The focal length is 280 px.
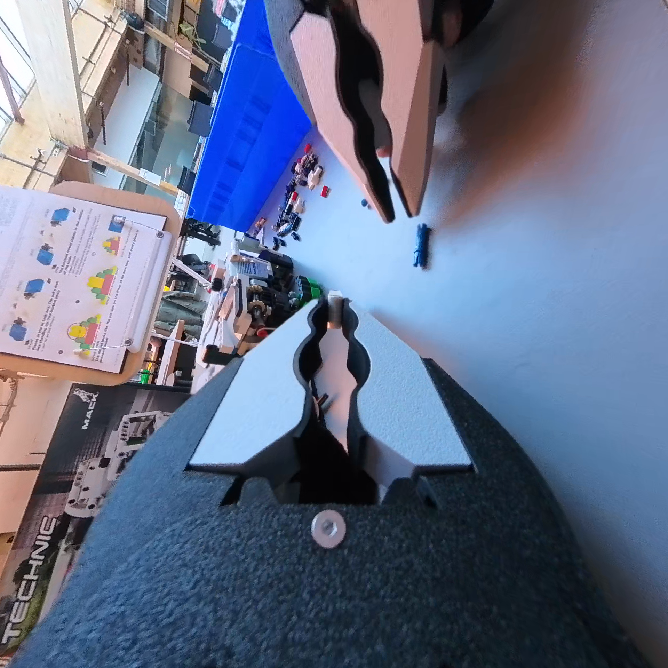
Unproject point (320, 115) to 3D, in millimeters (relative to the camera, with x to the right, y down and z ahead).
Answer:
(-7, -114, 147)

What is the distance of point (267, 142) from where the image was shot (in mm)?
373

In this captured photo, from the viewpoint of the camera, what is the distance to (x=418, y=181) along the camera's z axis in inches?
5.35

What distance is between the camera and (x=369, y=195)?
0.502ft

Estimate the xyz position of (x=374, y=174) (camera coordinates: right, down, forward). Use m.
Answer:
(0.021, -0.084, 0.148)

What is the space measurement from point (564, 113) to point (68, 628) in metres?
0.194

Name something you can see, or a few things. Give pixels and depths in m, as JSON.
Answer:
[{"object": "instruction sheet", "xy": [76, 275], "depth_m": 0.479}, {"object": "blue bin", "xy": [249, 137], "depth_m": 0.364}, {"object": "pin", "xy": [421, 246], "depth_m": 0.149}]

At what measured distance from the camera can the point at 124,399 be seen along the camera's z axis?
1.516ft

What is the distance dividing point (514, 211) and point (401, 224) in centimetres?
6.8

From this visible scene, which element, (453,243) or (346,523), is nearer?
(346,523)

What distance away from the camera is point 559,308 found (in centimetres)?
9.5

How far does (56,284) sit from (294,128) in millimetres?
470

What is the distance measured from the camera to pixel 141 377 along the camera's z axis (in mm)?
2002

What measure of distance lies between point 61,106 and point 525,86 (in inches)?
303.84

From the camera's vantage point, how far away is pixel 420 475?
0.063m

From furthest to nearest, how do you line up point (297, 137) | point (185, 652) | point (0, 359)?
point (0, 359), point (297, 137), point (185, 652)

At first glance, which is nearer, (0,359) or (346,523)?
(346,523)

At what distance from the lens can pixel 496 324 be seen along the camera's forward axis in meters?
0.112
